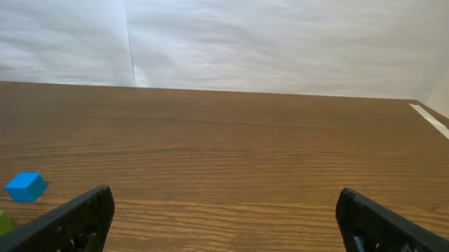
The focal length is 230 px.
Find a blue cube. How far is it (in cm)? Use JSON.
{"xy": [25, 187], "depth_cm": 28.8}
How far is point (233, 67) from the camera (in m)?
0.606
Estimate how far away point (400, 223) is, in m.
0.069
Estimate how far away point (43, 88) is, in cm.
59.4
